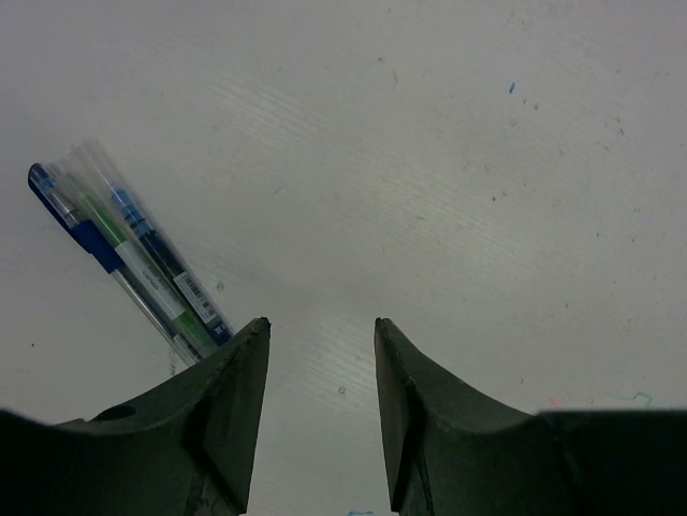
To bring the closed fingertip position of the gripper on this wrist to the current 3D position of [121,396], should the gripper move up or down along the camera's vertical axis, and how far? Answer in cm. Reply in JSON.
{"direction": "down", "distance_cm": 5.1}

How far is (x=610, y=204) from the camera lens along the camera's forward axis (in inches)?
10.01

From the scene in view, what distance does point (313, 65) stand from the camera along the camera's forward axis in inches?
8.99

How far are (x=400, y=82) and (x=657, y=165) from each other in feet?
0.550

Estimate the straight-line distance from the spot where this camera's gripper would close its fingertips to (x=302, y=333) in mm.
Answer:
96

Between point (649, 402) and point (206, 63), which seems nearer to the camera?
point (206, 63)

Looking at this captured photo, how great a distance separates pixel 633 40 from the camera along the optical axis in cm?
24.6

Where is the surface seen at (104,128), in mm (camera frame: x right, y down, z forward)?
(-130, -70, 220)

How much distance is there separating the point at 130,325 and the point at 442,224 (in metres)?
0.185

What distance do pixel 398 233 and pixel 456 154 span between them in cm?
5.7

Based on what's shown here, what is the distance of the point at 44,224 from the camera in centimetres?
22.1

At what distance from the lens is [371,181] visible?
0.237 metres

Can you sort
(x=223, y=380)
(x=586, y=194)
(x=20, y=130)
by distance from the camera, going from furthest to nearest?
(x=586, y=194), (x=20, y=130), (x=223, y=380)

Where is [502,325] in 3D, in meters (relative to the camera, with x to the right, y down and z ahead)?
(0.093, 0.039, 0.254)

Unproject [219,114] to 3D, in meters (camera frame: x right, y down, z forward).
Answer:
(-0.071, -0.079, 0.225)

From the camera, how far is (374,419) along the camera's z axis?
25.0 cm

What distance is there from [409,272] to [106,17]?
211mm

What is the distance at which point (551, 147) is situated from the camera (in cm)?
24.7

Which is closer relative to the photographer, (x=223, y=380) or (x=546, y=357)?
(x=223, y=380)

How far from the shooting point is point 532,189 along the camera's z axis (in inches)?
9.76

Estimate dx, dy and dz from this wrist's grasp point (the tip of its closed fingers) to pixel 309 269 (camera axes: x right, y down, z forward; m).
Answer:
(-0.015, -0.020, 0.090)

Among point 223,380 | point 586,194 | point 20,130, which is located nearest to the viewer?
point 223,380

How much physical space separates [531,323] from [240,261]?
7.00 inches

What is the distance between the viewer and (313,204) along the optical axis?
9.25 inches

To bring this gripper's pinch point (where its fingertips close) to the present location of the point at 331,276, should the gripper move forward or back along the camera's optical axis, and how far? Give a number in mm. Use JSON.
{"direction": "forward", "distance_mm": 92}

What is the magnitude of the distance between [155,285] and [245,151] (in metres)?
0.088

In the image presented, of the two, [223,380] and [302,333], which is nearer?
[223,380]
